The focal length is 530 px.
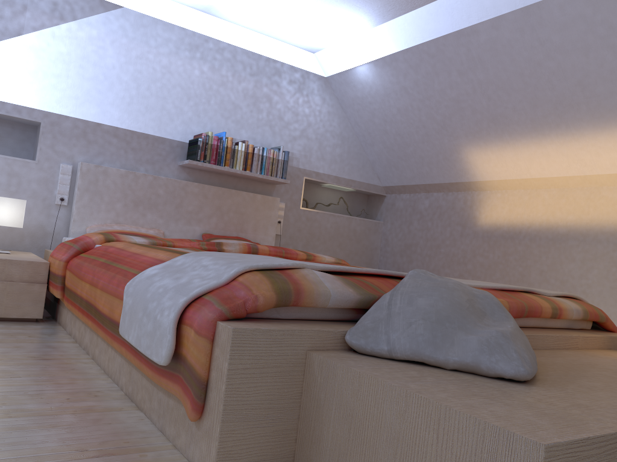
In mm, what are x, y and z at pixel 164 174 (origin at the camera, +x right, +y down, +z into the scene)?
(-1133, -442, 4194)

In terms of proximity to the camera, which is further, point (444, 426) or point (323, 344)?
point (323, 344)

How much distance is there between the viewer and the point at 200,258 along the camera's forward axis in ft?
5.58

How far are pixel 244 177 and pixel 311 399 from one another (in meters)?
3.40

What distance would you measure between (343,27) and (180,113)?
4.85ft

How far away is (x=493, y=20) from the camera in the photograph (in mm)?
3484

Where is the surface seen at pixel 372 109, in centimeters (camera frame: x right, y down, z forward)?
(58, -110, 485)

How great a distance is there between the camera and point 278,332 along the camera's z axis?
128 centimetres

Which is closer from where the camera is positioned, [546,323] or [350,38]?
[546,323]

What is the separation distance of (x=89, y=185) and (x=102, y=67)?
889mm

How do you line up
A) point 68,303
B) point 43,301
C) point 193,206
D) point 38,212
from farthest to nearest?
point 193,206 > point 38,212 > point 43,301 > point 68,303

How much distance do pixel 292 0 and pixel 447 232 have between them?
2.34 m

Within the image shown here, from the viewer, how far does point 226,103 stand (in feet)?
14.7

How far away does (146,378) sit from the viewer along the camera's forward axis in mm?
1650

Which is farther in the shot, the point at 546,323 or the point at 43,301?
the point at 43,301

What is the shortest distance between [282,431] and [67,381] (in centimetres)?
97

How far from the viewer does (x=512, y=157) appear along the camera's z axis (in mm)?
4062

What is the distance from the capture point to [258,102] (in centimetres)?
463

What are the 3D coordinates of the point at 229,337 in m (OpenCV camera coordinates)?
(-0.18, 0.24, 1.22)

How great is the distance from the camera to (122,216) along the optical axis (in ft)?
12.9

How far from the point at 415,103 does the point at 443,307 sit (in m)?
3.30

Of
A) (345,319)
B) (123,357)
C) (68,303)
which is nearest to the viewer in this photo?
(345,319)

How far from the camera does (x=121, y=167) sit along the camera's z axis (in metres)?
4.01
